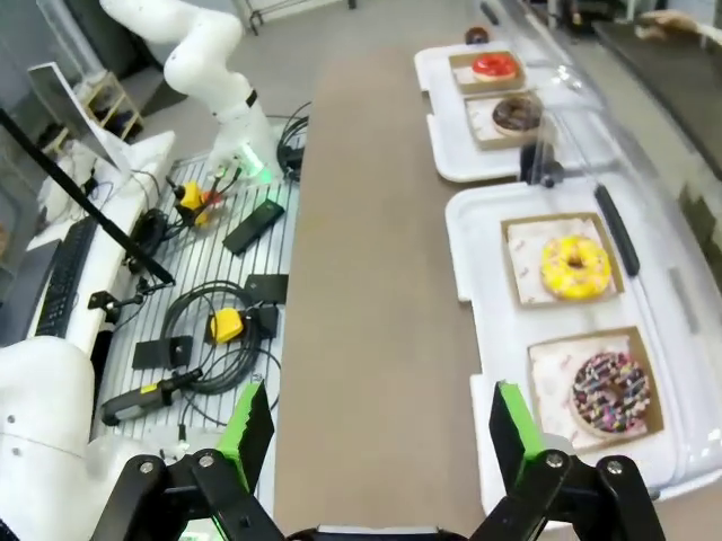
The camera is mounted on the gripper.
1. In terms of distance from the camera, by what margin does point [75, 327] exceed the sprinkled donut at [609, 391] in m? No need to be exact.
0.42
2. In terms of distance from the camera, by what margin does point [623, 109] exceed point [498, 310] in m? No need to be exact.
1.32
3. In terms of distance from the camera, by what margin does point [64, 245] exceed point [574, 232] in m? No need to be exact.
0.45
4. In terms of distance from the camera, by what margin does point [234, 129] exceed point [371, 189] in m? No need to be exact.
0.22
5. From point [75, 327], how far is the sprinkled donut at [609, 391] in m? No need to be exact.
1.02
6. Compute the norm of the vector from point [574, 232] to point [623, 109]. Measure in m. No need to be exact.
1.96
